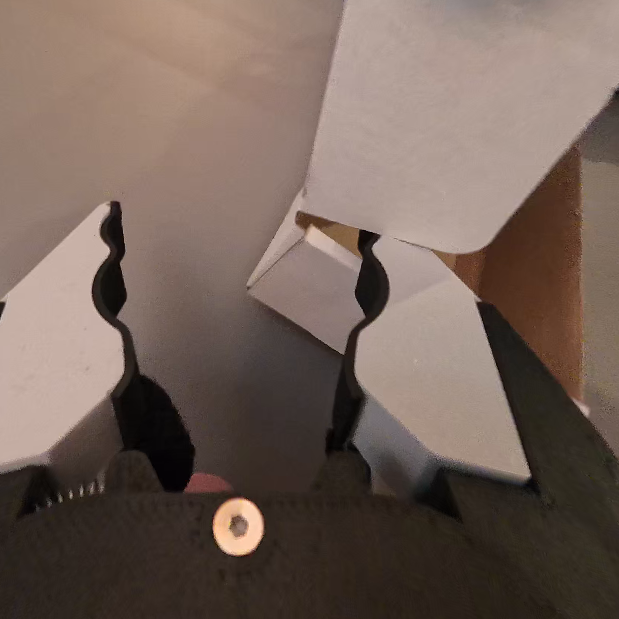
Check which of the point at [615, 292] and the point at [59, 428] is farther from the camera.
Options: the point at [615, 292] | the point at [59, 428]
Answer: the point at [615, 292]
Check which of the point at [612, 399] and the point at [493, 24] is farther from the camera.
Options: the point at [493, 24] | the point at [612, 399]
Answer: the point at [612, 399]
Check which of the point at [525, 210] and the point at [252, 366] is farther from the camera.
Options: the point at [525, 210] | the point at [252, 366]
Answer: the point at [525, 210]
